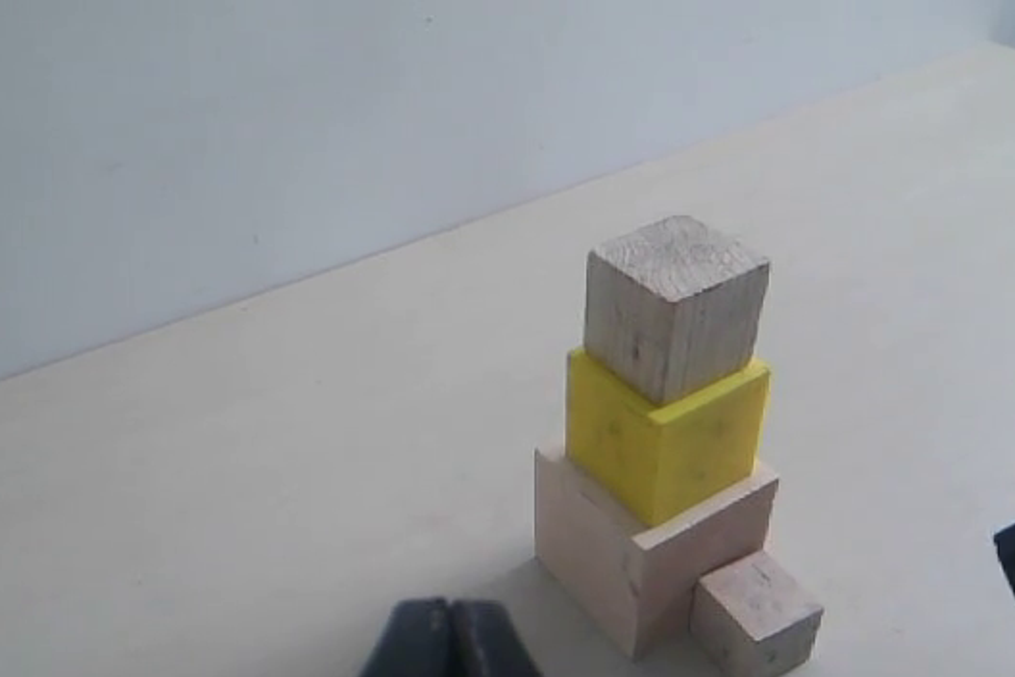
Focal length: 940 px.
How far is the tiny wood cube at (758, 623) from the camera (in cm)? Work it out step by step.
Real size ~ 5.3 cm
Edge pixels: (714, 572), (796, 667)
Size in the image = sqrt((796 - 714)**2 + (667 - 572)**2) = 125 px
Depth = focal length * real size / size in the image = 940 * 5.3 / 125 = 39.9 cm
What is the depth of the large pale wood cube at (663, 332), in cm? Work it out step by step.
Real size ~ 6.8 cm
Edge pixels: (649, 398), (690, 218)
Size in the image = sqrt((690 - 649)**2 + (398 - 218)**2) = 185 px
Depth = focal length * real size / size in the image = 940 * 6.8 / 185 = 34.6 cm
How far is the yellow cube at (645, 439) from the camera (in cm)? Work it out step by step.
Real size ~ 7.5 cm
Edge pixels: (567, 434), (755, 446)
Size in the image = sqrt((755 - 567)**2 + (446 - 434)**2) = 188 px
Depth = focal length * real size / size in the image = 940 * 7.5 / 188 = 37.5 cm
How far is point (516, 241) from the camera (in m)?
0.688
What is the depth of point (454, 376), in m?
0.574
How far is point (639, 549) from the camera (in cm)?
36.9
